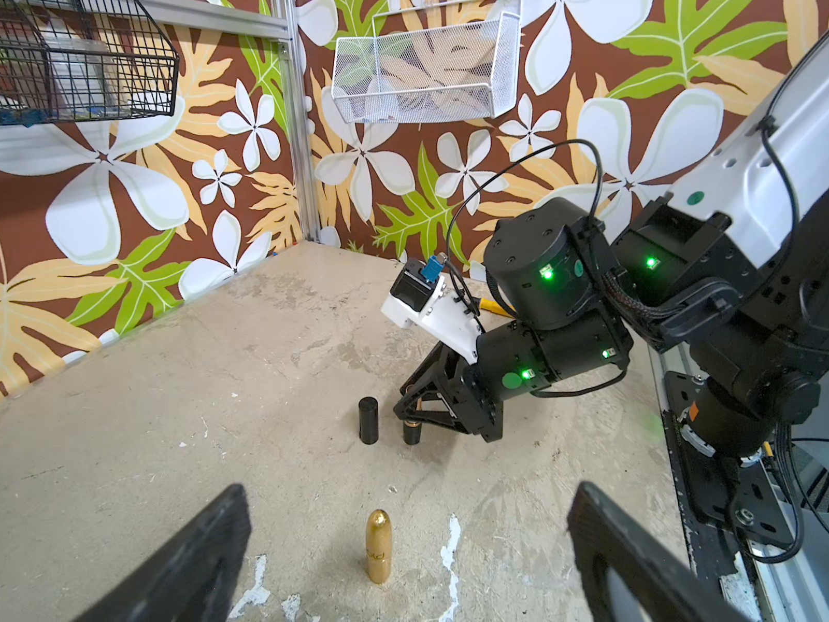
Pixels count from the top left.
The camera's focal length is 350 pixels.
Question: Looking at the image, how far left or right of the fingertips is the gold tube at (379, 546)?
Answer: 2.5 cm to the left

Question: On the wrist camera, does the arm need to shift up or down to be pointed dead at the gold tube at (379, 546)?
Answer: down

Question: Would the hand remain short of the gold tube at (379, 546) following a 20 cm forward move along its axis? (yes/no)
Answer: no

